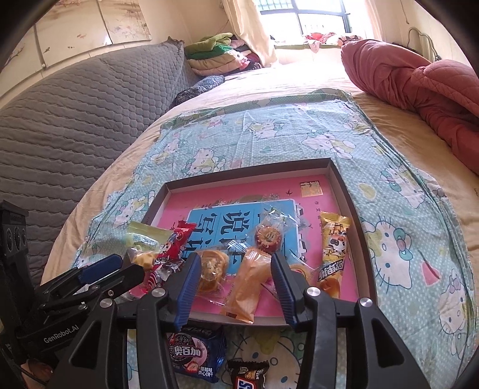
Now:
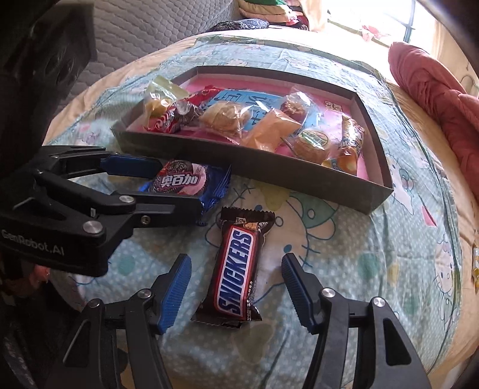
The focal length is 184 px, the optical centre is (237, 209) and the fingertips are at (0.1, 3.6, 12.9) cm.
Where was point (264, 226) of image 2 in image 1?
[261, 373]
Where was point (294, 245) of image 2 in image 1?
[289, 375]
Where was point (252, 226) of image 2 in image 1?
[251, 377]
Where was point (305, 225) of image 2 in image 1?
[297, 357]
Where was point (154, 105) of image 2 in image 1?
[139, 263]
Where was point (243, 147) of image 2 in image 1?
[228, 319]
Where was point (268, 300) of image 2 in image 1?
out of view
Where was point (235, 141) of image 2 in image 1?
[220, 302]
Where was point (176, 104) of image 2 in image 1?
[159, 261]
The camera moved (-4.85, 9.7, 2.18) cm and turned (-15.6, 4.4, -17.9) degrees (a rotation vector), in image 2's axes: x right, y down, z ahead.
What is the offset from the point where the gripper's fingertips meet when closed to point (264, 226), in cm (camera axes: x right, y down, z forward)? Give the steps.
Match in image 1: (261, 373)
Lens distortion: too large to triangulate
Depth: about 12.9 cm
Right of the camera = (x - centre x) * depth / focal length = (264 - 237) * 12.9 / 184 = 1.9 cm
Down from the camera = (y - centre y) * depth / focal length = (226 - 209) * 12.9 / 184 = 1.2 cm
Offset = (right, down, depth) - fingertips = (1.9, 1.2, 12.9) - (0.1, 3.6, 12.9) = (1.8, -2.4, 0.0) cm
If I closed now, would that point be between the fingertips? no
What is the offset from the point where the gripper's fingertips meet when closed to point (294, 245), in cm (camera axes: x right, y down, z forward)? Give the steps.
Match in image 1: (289, 375)
Lens distortion: large, but it has little effect on this depth
Corrected for the turn = (289, 375) rotated by (15.6, -4.4, 17.9) degrees = (230, 304)
Shift in x = 230 - 294 = -64 px
Pixels from centre = 230 - 237 = -7 px
Depth = (focal length * move right - pixels from centre * move ahead) / shift = (184 * (-4.85) - (-7) * 2.18) / (-64) = (-892.4 - (-15.26)) / (-64) = -877.14 / (-64) = 13.7 cm
Right of the camera: about 4.4 cm
Down from the camera: about 2.8 cm
Offset = (right, down, depth) - fingertips = (4.4, 2.8, 13.7) - (0.1, 3.6, 12.9) = (4.3, -0.8, 0.8) cm
If I closed now, would that point be between the fingertips? maybe
